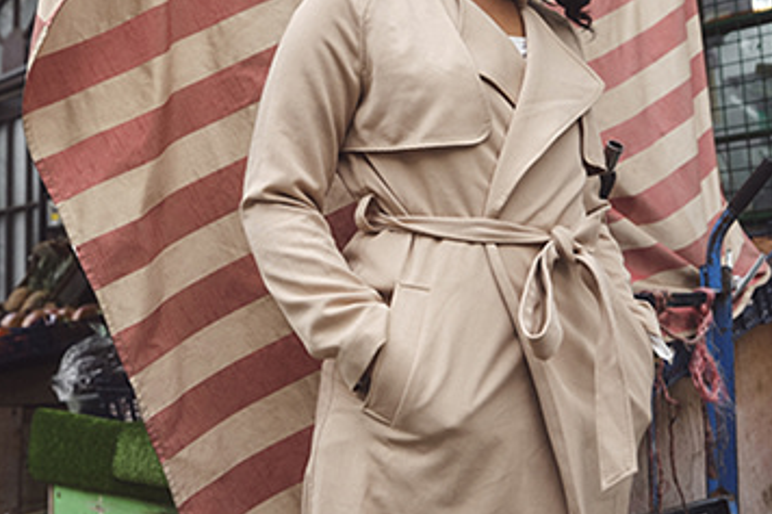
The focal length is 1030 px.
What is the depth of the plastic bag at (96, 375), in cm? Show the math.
Edges: (94, 332), (132, 421)
Actual size ≈ 33.4 cm
Size in pixels = √((132 − 94)² + (421 − 332)²) = 97 px
Depth = focal length × actual size ÷ size in pixels = 1030 × 33.4 ÷ 97 = 354.7 cm
